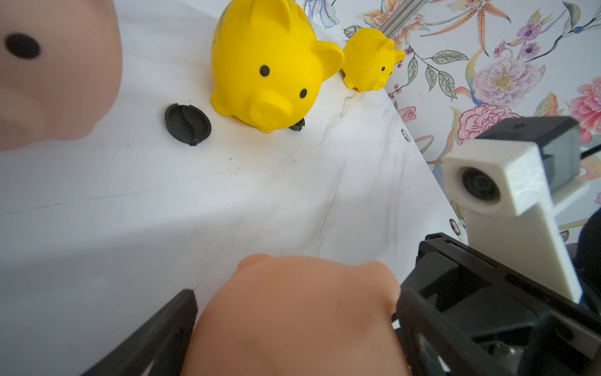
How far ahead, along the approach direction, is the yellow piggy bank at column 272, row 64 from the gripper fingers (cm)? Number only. 11.3
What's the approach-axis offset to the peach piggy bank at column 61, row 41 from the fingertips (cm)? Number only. 2.7
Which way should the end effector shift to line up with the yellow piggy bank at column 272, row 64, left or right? left
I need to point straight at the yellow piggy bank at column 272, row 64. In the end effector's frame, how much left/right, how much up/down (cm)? left 1.9, up 9.1
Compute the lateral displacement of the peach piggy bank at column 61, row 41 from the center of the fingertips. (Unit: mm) left 85
